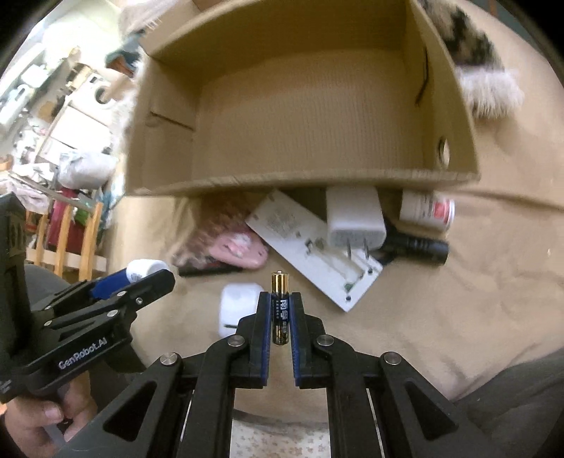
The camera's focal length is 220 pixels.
Given the surface at (453, 274) and the battery at (279, 308), the farther one from the lens is the surface at (453, 274).
Measured from the camera, the farther of the surface at (176, 357) and the surface at (308, 115) is the surface at (308, 115).
Measured in 3D, the distance from the battery at (279, 308) to the surface at (333, 250) is 8.1cm.
Behind the surface at (368, 261), at a greater camera distance, sits the surface at (236, 259), by 3.5cm.
The surface at (98, 191) has a depth from the camera of 145.5cm.
From the lens, the surface at (333, 250) is about 17.3cm away.
A straight line from the surface at (453, 274) to the surface at (176, 357) would be 20.3cm long.
